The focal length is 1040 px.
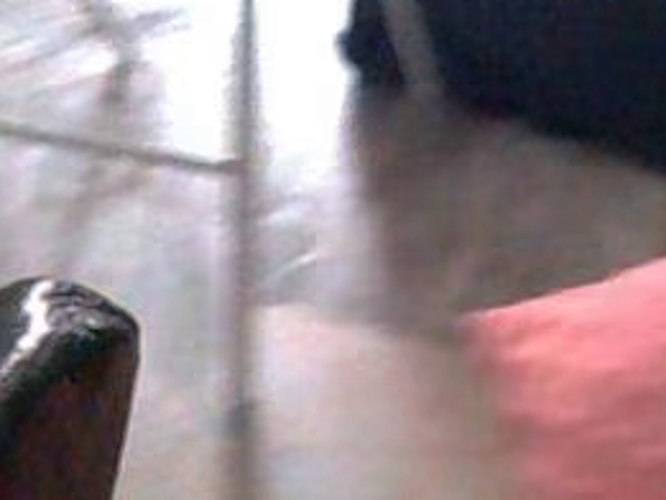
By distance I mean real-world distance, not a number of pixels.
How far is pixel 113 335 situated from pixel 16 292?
0.010m

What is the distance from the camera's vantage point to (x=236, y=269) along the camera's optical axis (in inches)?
31.85

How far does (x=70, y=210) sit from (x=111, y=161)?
0.248ft

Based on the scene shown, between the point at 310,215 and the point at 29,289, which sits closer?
the point at 29,289

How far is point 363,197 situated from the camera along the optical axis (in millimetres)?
979

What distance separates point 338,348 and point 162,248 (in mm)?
222

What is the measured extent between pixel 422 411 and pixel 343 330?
10.8cm

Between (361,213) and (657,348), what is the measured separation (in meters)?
0.643

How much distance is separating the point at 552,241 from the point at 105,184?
0.464 m

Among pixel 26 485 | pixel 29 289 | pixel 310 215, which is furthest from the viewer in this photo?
pixel 310 215

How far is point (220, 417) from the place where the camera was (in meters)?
0.844

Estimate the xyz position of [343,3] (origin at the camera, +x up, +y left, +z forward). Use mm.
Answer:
(240, -11, 1029)

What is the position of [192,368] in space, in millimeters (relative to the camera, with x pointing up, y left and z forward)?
(-101, 117, 884)

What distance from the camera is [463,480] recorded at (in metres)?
0.766

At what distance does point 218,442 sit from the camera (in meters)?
0.830

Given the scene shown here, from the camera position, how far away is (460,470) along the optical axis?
0.771 m

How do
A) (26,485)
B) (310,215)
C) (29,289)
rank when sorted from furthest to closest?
(310,215), (29,289), (26,485)

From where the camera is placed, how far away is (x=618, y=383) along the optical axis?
327 mm

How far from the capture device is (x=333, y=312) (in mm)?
891

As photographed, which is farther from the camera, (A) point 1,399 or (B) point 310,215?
(B) point 310,215

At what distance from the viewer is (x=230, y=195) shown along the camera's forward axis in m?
0.794

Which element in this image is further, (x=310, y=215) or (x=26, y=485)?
(x=310, y=215)

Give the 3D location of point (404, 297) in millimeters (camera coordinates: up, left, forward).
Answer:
(-41, -61, 885)
